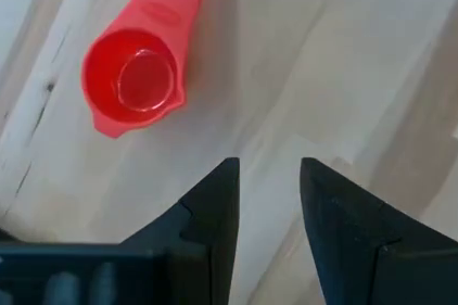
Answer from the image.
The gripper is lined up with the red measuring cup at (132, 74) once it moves 8.2 centimeters to the left and 0.1 centimeters up.
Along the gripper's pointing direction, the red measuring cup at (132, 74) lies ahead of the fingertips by 12.9 centimeters.
